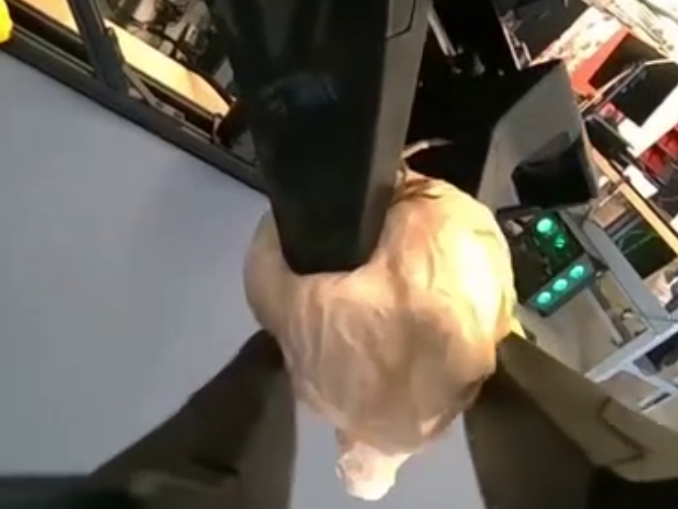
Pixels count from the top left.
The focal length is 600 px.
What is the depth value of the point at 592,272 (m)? As far as I can tell, the point at 592,272 is 3.62m from the camera.
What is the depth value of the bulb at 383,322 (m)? As far as I can tell, the bulb at 383,322 is 0.09m from the camera.
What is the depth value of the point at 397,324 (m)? As far as I can tell, the point at 397,324 is 0.09m from the camera.
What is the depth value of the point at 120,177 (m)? As far as I can tell, the point at 120,177 is 0.49m from the camera.
